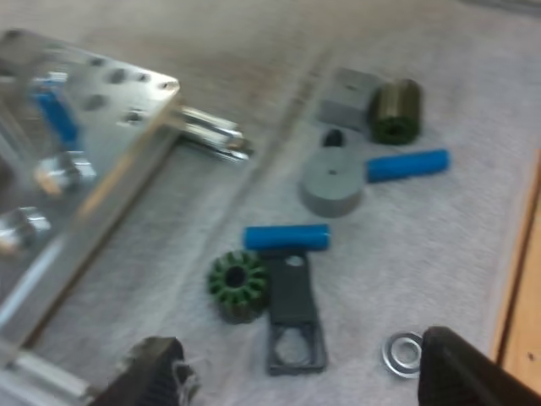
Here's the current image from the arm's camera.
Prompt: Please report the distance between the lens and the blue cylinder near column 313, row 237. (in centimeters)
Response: 38.1 cm

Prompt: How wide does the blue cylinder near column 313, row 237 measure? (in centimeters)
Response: 1.6 cm

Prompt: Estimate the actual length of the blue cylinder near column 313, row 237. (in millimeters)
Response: 63 mm

